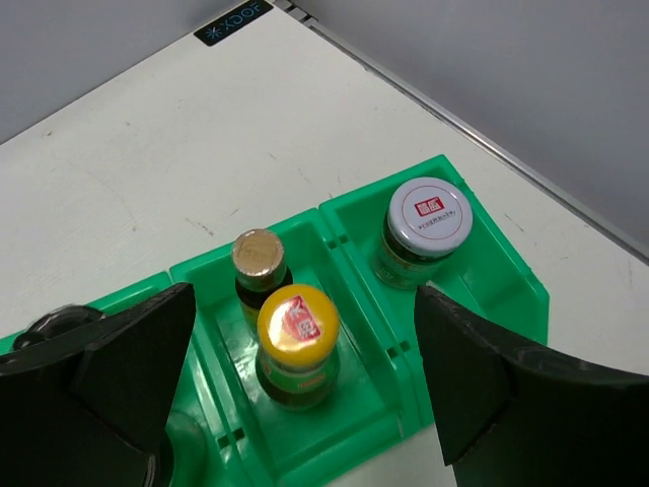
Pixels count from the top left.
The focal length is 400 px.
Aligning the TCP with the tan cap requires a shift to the left.
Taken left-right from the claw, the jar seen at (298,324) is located 0.002m to the left.
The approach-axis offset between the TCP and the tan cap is 0.052m.
